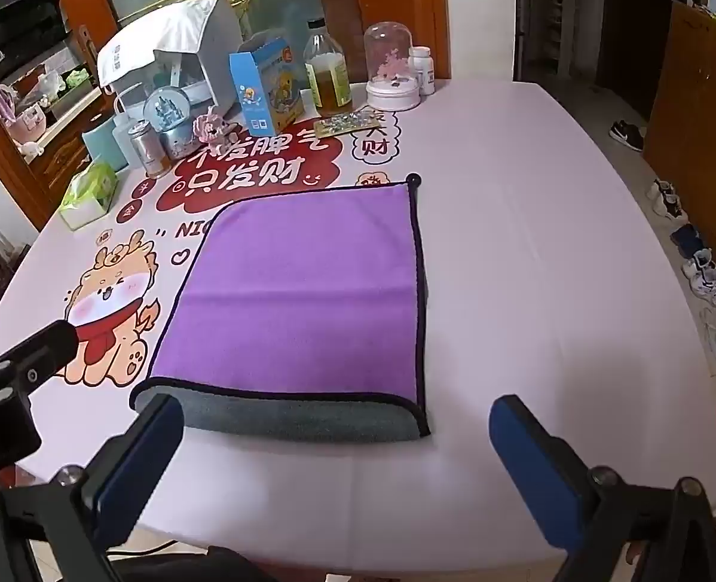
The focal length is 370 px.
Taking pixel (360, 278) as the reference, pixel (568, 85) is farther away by 192 centimeters.
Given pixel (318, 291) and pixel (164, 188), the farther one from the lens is pixel (164, 188).
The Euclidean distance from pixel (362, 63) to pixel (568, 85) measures 263 centimeters.
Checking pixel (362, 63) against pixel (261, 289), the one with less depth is pixel (261, 289).
